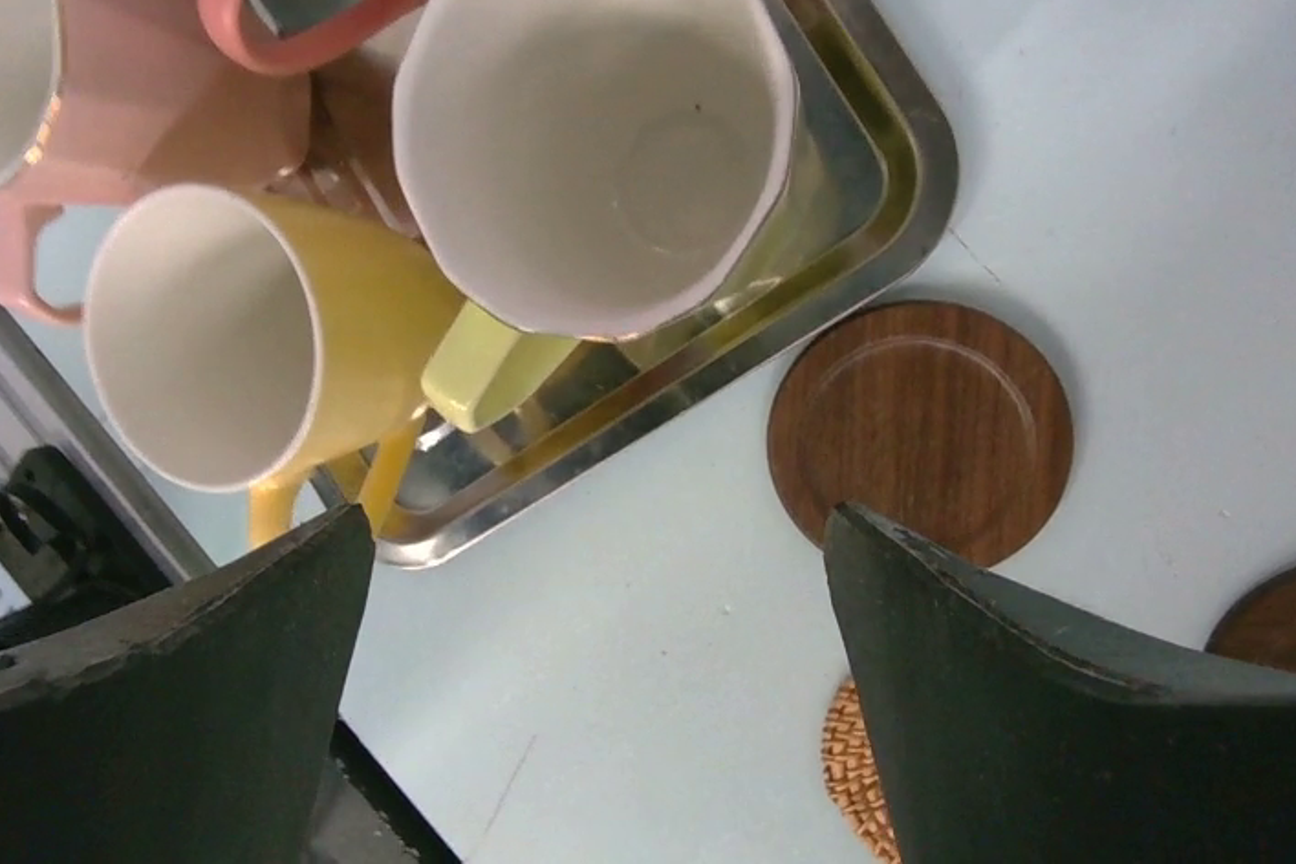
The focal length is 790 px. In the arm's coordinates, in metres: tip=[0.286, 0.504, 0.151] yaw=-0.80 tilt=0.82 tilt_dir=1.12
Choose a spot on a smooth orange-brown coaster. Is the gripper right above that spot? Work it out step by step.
Smooth orange-brown coaster: pixel (919, 429)
Where the gripper would land: (727, 433)
Gap right in the picture ≈ 0.061 m
Gap up in the picture ≈ 0.004 m
Picture right, in the arm's axes = (cos(yaw), sin(yaw)) = (cos(-0.80), sin(-0.80)) = (0.697, -0.717)
Picture up, in the arm's axes = (-sin(yaw), cos(yaw)) = (0.717, 0.697)
Move = gap right × picture right + gap up × picture up = 0.061 × (0.697, -0.717) + 0.004 × (0.717, 0.697) = (0.045, -0.041) m
Target = tip + move = (0.286, 0.504) + (0.045, -0.041) = (0.331, 0.463) m
Length of the move = √(0.045² + (-0.041)²) = 0.061 m
Lined up (within 0.02 m)? 0.061 ≥ 0.02, so no
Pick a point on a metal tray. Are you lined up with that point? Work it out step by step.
Metal tray: pixel (623, 387)
Where the gripper would land: (727, 433)
Gap right in the picture ≈ -0.036 m
Gap up in the picture ≈ 0.015 m
Picture right, in the arm's axes = (cos(yaw), sin(yaw)) = (cos(-0.80), sin(-0.80)) = (0.697, -0.717)
Picture up, in the arm's axes = (-sin(yaw), cos(yaw)) = (0.717, 0.697)
Move = gap right × picture right + gap up × picture up = -0.036 × (0.697, -0.717) + 0.015 × (0.717, 0.697) = (-0.014, 0.036) m
Target = tip + move = (0.286, 0.504) + (-0.014, 0.036) = (0.272, 0.540) m
Length of the move = √((-0.014)² + 0.036²) = 0.039 m
Lined up (within 0.02 m)? 0.039 ≥ 0.02, so no
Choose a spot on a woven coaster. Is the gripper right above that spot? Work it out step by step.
Woven coaster: pixel (853, 789)
Where the gripper would land: (727, 433)
Gap right in the picture ≈ 0.047 m
Gap up in the picture ≈ -0.125 m
Picture right, in the arm's axes = (cos(yaw), sin(yaw)) = (cos(-0.80), sin(-0.80)) = (0.697, -0.717)
Picture up, in the arm's axes = (-sin(yaw), cos(yaw)) = (0.717, 0.697)
Move = gap right × picture right + gap up × picture up = 0.047 × (0.697, -0.717) + (-0.125) × (0.717, 0.697) = (-0.057, -0.121) m
Target = tip + move = (0.286, 0.504) + (-0.057, -0.121) = (0.229, 0.383) m
Length of the move = √((-0.057)² + (-0.121)²) = 0.134 m
Lined up (within 0.02 m)? 0.134 ≥ 0.02, so no
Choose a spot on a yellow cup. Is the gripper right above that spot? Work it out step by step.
Yellow cup: pixel (271, 310)
Where the gripper would land: (727, 433)
Gap right in the picture ≈ -0.139 m
Gap up in the picture ≈ 0.040 m
Picture right, in the arm's axes = (cos(yaw), sin(yaw)) = (cos(-0.80), sin(-0.80)) = (0.697, -0.717)
Picture up, in the arm's axes = (-sin(yaw), cos(yaw)) = (0.717, 0.697)
Move = gap right × picture right + gap up × picture up = -0.139 × (0.697, -0.717) + 0.040 × (0.717, 0.697) = (-0.068, 0.128) m
Target = tip + move = (0.286, 0.504) + (-0.068, 0.128) = (0.218, 0.632) m
Length of the move = √((-0.068)² + 0.128²) = 0.145 m
Lined up (within 0.02 m)? 0.145 ≥ 0.02, so no
